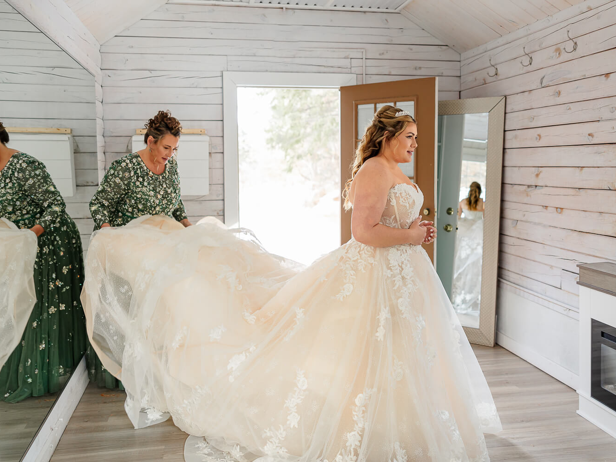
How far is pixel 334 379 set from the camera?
2.32m

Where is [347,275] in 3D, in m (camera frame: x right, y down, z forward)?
(0.19, 0.21, 2.45)

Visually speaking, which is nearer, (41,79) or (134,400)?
(41,79)

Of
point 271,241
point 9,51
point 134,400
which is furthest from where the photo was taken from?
point 271,241

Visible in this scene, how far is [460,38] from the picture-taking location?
4375 millimetres

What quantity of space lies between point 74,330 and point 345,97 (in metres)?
2.80

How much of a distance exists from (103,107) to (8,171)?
2450 mm

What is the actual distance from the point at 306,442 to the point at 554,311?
7.13ft

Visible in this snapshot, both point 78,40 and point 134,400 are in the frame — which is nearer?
point 134,400

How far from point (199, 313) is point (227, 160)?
196 centimetres

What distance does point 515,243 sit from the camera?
13.3 feet

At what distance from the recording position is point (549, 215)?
3.60 meters

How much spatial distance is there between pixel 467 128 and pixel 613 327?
2.10 m

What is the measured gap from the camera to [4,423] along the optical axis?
1846 millimetres

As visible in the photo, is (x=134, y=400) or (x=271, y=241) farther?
(x=271, y=241)

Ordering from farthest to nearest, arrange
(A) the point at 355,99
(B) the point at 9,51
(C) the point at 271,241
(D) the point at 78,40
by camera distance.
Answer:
(C) the point at 271,241 → (A) the point at 355,99 → (D) the point at 78,40 → (B) the point at 9,51

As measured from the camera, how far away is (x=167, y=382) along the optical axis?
2625 mm

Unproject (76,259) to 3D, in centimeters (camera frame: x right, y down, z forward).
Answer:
(-138, 17, 295)

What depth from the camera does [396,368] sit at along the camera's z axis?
2.31 metres

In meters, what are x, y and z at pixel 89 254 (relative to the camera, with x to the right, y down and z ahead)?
(-1.27, 0.14, 2.89)

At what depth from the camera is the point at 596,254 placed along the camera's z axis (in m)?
3.17

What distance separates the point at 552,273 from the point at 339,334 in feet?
6.55

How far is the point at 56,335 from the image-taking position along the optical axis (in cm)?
255
